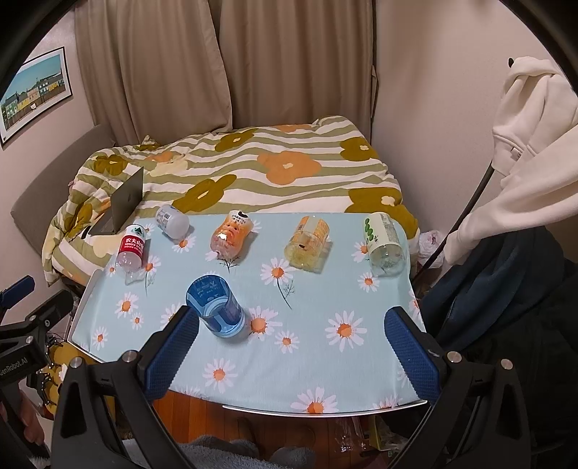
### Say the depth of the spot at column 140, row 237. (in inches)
16.8 inches

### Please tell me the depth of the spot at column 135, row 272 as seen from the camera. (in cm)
40.3 centimeters

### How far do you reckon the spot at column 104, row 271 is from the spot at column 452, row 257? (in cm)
70.8 centimeters

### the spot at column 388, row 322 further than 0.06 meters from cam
yes

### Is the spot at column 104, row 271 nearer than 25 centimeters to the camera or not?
no

